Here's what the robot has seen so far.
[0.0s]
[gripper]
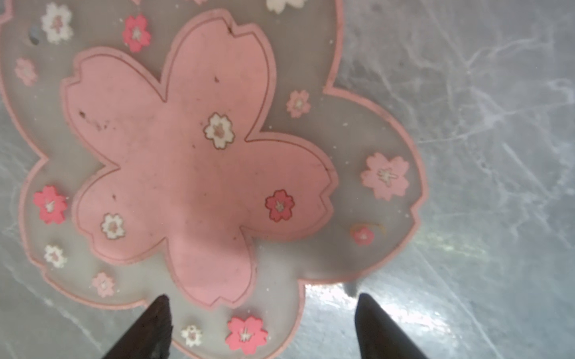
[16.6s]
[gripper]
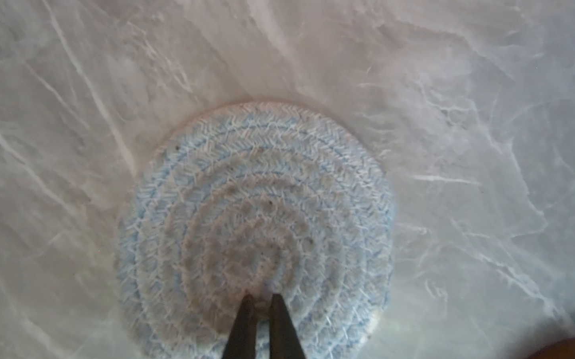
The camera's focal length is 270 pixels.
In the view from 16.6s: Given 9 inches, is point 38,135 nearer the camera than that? Yes.
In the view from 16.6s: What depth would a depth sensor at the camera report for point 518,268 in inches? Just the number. 4.9
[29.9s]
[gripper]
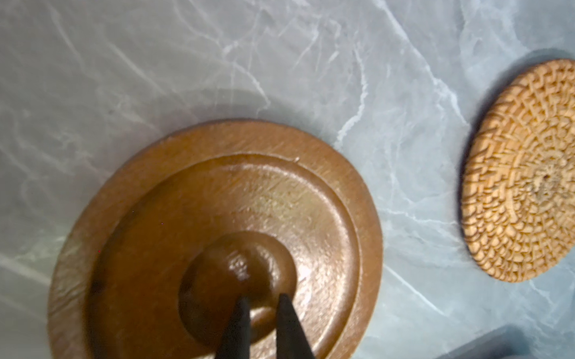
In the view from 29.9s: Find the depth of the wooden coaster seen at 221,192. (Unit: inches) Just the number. 3.2
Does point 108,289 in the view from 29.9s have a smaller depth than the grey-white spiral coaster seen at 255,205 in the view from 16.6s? Yes.
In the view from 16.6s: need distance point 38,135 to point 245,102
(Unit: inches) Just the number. 3.1
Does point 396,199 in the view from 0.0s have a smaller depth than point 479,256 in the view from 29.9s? Yes.
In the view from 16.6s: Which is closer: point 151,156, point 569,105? point 151,156
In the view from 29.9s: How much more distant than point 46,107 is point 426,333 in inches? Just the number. 3.3
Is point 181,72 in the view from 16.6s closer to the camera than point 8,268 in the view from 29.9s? No.
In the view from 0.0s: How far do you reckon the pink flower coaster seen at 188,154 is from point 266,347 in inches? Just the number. 3.2
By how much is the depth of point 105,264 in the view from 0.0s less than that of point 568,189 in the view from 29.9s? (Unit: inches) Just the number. 2.0
